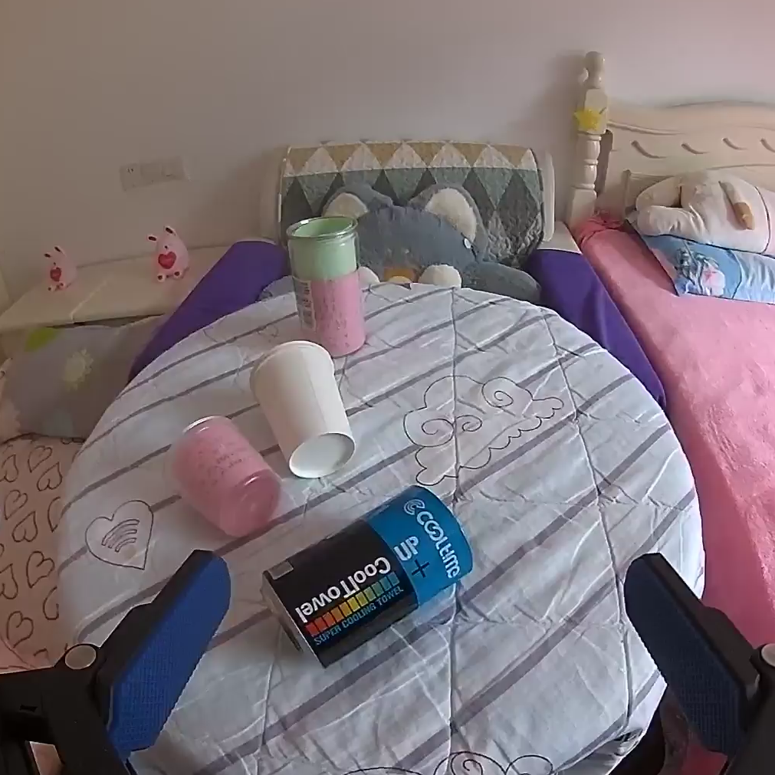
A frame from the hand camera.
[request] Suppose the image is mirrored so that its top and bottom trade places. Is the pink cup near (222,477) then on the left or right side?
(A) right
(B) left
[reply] B
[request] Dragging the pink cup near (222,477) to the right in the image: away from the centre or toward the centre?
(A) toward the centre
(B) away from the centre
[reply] A
